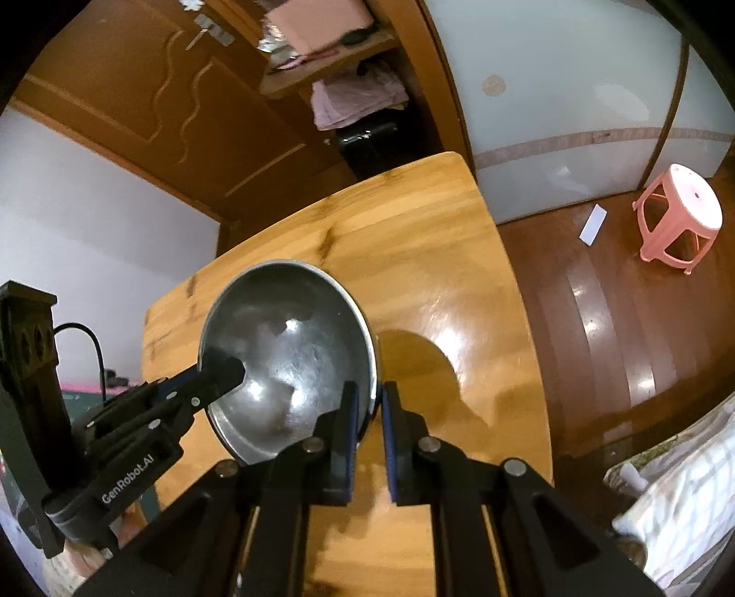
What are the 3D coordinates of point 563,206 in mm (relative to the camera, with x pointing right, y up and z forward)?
(710, 397, 786)

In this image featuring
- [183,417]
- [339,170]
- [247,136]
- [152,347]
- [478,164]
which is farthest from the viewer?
[339,170]

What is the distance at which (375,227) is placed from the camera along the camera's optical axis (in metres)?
0.273

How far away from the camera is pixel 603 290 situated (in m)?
0.686

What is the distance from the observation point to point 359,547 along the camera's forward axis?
0.669ft

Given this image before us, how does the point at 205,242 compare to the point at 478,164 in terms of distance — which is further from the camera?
the point at 205,242

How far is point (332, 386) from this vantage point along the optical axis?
0.446ft

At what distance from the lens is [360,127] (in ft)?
2.270

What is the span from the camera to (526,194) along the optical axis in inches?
28.27

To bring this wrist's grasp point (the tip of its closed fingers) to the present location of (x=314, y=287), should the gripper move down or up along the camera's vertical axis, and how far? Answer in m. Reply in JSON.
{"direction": "up", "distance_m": 0.050}

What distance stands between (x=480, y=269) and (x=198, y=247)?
1517mm

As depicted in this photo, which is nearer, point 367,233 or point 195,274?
point 367,233

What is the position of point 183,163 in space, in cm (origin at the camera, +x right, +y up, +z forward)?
(-90.4, 74.2, 99.9)

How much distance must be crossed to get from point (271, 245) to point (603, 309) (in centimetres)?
95.5

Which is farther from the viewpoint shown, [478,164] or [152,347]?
[478,164]

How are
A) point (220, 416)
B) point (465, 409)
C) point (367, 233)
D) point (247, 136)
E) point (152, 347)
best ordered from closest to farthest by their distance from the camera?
point (220, 416), point (465, 409), point (367, 233), point (152, 347), point (247, 136)

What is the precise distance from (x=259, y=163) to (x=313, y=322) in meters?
1.369

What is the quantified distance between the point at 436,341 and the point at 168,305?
48.8cm

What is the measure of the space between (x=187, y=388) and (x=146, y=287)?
48.43 inches

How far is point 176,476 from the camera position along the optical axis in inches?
13.53

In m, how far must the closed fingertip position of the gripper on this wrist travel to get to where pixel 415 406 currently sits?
0.104

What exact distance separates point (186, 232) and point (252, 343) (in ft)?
4.829

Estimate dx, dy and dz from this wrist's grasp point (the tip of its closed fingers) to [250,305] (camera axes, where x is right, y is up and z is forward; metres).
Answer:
(-0.069, 0.042, 0.022)

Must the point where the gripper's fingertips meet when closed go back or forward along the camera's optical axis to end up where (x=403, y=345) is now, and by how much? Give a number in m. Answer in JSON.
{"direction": "forward", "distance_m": 0.106}

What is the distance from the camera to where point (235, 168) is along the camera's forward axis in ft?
3.779

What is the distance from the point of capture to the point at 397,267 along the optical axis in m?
0.253

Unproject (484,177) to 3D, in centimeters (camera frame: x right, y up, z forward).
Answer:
(31.2, 37.0, 64.4)
